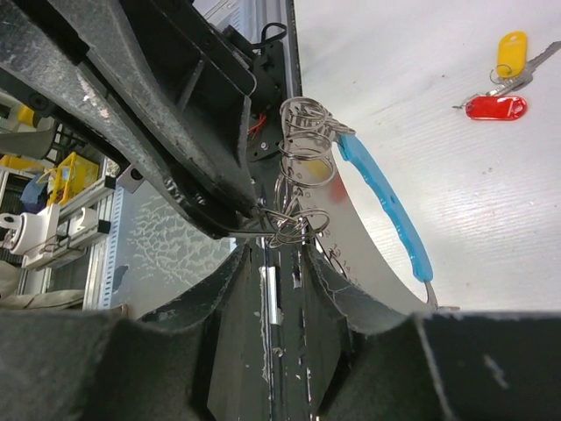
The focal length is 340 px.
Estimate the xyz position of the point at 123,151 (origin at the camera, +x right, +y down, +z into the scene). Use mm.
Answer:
(-40, -15, 87)

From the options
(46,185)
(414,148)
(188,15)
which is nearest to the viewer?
(188,15)

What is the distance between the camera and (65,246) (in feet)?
2.689

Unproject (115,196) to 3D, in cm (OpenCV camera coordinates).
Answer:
(-37.4, -3.5, 77.2)

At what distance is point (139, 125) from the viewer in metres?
0.088

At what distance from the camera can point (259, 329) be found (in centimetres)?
42.0

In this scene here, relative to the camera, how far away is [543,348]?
3.3cm

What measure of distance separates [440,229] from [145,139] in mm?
301

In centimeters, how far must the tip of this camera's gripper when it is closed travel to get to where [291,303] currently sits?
27.0

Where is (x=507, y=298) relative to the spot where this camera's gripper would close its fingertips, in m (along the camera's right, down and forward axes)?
(0.186, 0.054, 0.125)

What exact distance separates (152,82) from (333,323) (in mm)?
74

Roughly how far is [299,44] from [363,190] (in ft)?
0.893

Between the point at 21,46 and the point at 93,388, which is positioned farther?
the point at 21,46

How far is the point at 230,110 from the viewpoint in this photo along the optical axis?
13.8 cm

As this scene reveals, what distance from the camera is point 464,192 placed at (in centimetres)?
31.6

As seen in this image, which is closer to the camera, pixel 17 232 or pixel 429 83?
pixel 429 83

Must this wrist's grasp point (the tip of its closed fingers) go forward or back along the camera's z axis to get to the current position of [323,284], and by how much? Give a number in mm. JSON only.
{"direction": "back", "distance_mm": 53}

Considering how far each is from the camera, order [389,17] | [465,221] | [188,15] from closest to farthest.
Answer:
[188,15], [465,221], [389,17]

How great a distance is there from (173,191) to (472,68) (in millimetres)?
366

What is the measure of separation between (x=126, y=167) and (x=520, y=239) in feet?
0.978

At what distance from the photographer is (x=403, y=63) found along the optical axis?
15.39 inches

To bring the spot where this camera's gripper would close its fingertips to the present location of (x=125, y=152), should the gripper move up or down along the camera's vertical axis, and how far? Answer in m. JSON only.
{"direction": "up", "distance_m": 0.032}

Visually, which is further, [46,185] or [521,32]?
[46,185]

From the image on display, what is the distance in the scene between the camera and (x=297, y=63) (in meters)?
0.506

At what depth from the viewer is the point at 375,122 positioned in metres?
0.395

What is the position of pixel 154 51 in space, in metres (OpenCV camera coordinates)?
(-0.046, -0.059, 0.124)

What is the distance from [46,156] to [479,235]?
11.402 feet
